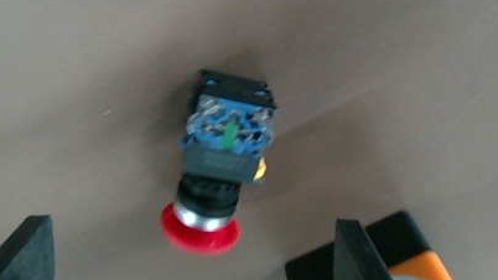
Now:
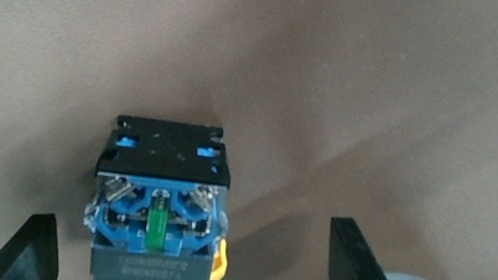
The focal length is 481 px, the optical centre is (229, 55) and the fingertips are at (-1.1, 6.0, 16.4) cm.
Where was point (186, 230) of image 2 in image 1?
[247, 138]
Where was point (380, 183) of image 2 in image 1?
[362, 129]
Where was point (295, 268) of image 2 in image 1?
[301, 186]
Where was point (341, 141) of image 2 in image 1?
[340, 97]
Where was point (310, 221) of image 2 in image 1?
[315, 151]
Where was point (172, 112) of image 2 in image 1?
[235, 71]
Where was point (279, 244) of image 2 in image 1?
[293, 167]
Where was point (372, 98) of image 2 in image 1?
[361, 70]
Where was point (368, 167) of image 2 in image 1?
[356, 117]
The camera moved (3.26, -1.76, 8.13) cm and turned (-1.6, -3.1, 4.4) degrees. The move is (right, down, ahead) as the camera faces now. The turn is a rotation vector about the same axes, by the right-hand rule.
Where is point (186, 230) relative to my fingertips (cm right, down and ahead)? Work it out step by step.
Match in image 1: (247, 138)
Lens distortion: small
Without the rotation = (247, 138) rotated by (1.6, 3.1, -4.4) degrees = (279, 122)
Parallax in y = 122 - 230 = -108 px
Pixels from centre = 122 - 55 = 67 px
Depth = (focal length * move down - pixels from centre * move ahead) / parallax = (481 * (-1.76) - 67 * 8.13) / (-108) = (-846.56 - 544.71) / (-108) = -1391.27 / (-108) = 12.9 cm
Right of the camera = (x - centre x) * depth / focal length = (186 - 229) * 12.9 / 481 = -1.2 cm
Down from the camera = (y - centre y) * depth / focal length = (230 - 55) * 12.9 / 481 = 4.7 cm
From the fingertips = (right, down, depth) - fingertips = (-1.2, 4.7, 12.9) - (-1.1, 6.0, 16.4) = (-0.1, -1.3, -3.5) cm
Between the fingers? maybe
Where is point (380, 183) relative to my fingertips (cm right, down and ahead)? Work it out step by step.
Match in image 1: (362, 129)
Lens distortion: small
Without the rotation = (362, 129) rotated by (1.6, 3.1, -4.4) degrees = (395, 105)
Parallax in y = 105 - 183 = -78 px
Pixels from centre = 105 - 55 = 50 px
Depth = (focal length * move down - pixels from centre * move ahead) / parallax = (481 * (-1.76) - 50 * 8.13) / (-78) = (-846.56 - 406.5) / (-78) = -1253.06 / (-78) = 16.1 cm
Right of the camera = (x - centre x) * depth / focal length = (380 - 229) * 16.1 / 481 = 5.1 cm
Down from the camera = (y - centre y) * depth / focal length = (183 - 55) * 16.1 / 481 = 4.3 cm
From the fingertips = (right, down, depth) - fingertips = (5.1, 4.3, 16.1) - (-1.1, 6.0, 16.4) = (6.2, -1.7, -0.3) cm
Between the fingers? no
